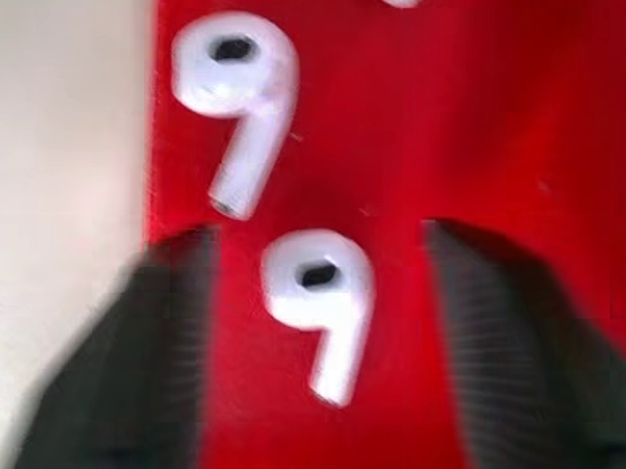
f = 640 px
**Depth of point (x=301, y=285) from the viewer?
[A] 19cm
[B] 31cm
[C] 7cm
[D] 12cm**
D

**Depth estimate for point (x=164, y=245), please.
[A] 15cm
[B] 9cm
[C] 26cm**
B

**Estimate the camera's range to point (x=314, y=257).
[A] 2cm
[B] 4cm
[C] 12cm
[D] 7cm**
C

**I'd like the distance from the camera to point (x=452, y=159).
[A] 44cm
[B] 12cm
[C] 23cm
[D] 6cm**
B

**what is distance of point (x=240, y=139) to the camera
[A] 12cm
[B] 50cm
[C] 24cm
[D] 6cm**
A

**depth of point (x=180, y=26)
[A] 6cm
[B] 4cm
[C] 2cm
[D] 11cm**
D

**Compute the norm of the vector from point (x=240, y=139) to point (x=164, y=245).
[A] 4cm
[B] 8cm**
A

